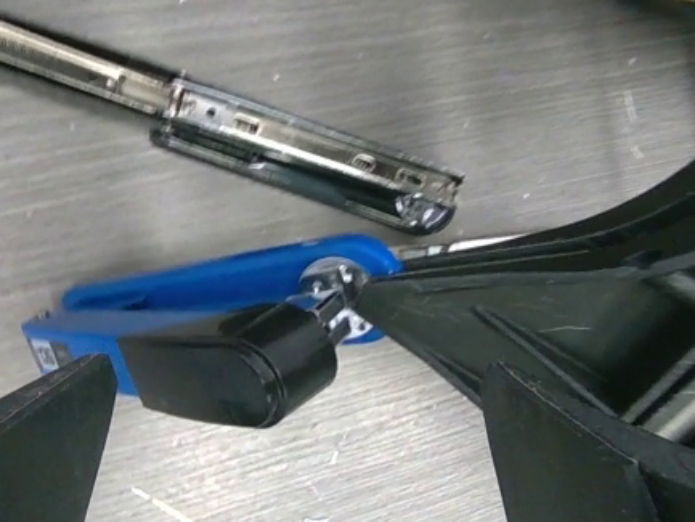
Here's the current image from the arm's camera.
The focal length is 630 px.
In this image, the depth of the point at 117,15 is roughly 280 mm.
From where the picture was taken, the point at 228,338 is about 156 mm away.
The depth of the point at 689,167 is 194 mm.
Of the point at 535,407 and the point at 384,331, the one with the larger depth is the point at 384,331.
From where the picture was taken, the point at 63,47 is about 250 mm away.
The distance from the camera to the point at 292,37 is 307 mm.
